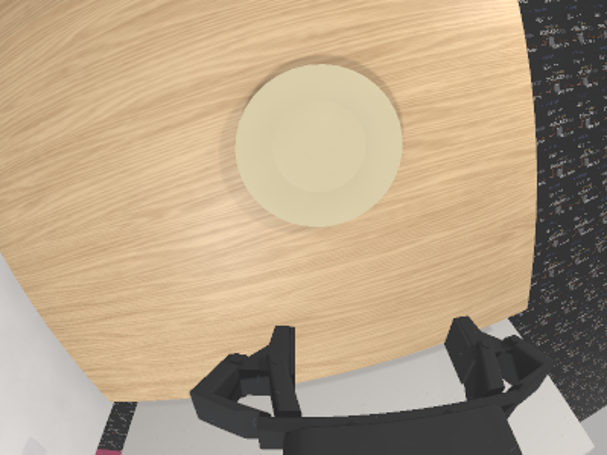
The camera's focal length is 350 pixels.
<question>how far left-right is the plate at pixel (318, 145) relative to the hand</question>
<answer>Left 0.3 inches.</answer>
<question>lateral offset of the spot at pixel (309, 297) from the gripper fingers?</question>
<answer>Left 0.6 inches.</answer>
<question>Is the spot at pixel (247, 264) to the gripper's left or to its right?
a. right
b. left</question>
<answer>b</answer>
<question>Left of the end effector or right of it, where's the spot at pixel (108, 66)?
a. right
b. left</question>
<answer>b</answer>
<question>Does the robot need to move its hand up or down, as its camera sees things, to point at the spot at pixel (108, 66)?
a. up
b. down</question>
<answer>a</answer>
